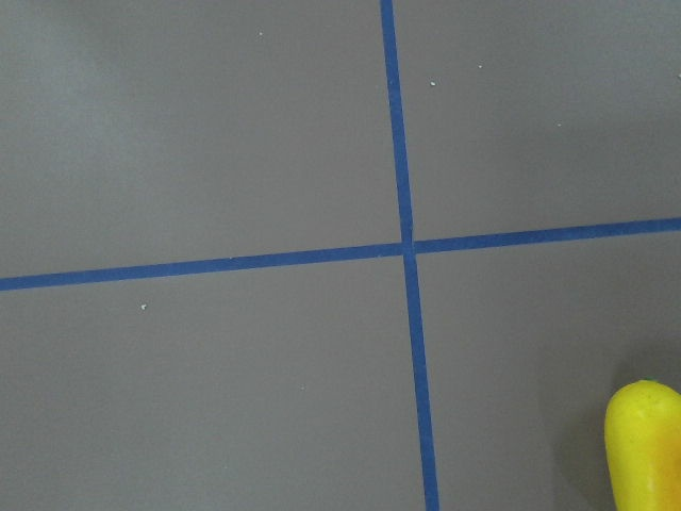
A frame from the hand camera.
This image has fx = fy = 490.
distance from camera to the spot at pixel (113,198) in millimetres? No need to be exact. 396 mm from the camera.
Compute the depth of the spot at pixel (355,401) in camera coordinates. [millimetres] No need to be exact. The camera is 370 mm from the spot at pixel (355,401).
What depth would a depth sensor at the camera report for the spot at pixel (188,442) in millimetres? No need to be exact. Looks like 374 mm.
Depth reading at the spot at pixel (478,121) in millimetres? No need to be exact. Depth: 384 mm.
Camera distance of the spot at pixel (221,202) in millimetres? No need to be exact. It's 390 mm away.
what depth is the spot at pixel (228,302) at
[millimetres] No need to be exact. 383 mm or so.
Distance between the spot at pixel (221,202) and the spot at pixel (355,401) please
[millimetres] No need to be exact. Close to 185 mm.
